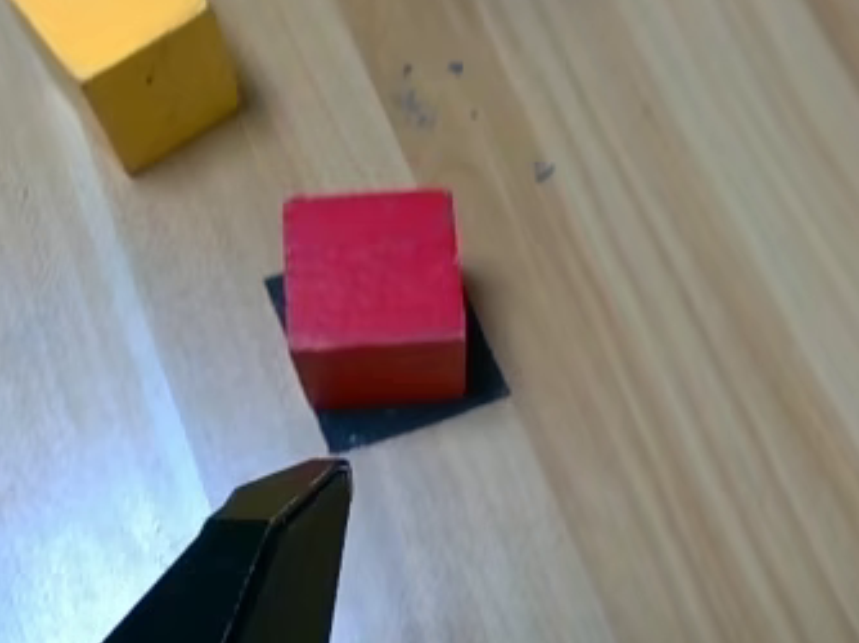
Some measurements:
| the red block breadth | 4 cm. |
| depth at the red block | 23 cm. |
